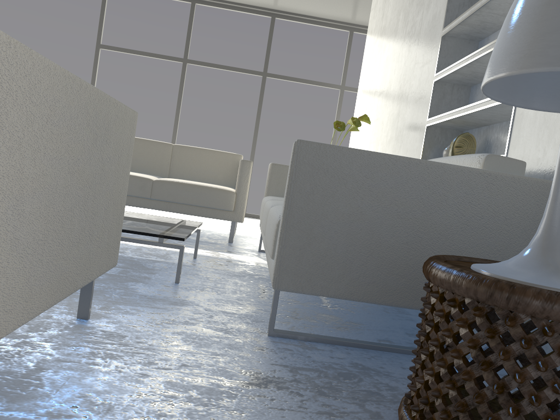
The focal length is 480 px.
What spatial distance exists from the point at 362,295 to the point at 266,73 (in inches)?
190

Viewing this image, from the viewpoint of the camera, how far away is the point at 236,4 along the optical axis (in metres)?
5.72

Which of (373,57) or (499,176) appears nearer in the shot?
(499,176)

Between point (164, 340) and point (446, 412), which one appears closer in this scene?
point (446, 412)

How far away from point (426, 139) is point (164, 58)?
3994 mm

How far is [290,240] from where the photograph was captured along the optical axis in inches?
54.8

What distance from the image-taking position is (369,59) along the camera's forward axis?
455 cm

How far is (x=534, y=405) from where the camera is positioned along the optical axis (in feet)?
2.52

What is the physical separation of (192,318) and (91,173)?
0.66 meters

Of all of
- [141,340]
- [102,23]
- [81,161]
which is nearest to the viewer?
[81,161]

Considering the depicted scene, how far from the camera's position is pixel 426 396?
92cm

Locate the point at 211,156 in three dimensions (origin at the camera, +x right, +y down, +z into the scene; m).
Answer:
(-0.56, -0.44, 3.93)

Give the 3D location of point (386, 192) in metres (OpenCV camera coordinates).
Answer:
(0.31, -0.05, 1.40)

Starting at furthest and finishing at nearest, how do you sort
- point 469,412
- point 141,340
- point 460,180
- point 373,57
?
point 373,57 > point 460,180 > point 141,340 > point 469,412

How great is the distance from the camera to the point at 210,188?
3357 millimetres

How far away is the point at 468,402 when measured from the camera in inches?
32.8

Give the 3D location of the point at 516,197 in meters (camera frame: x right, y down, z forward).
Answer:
(0.69, -0.04, 1.42)

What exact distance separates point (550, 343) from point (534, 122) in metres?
1.14

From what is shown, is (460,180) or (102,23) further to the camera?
(102,23)

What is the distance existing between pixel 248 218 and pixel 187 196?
2518 millimetres

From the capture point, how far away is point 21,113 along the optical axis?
0.69 metres

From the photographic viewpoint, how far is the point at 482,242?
1426 millimetres

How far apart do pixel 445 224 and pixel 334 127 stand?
191cm
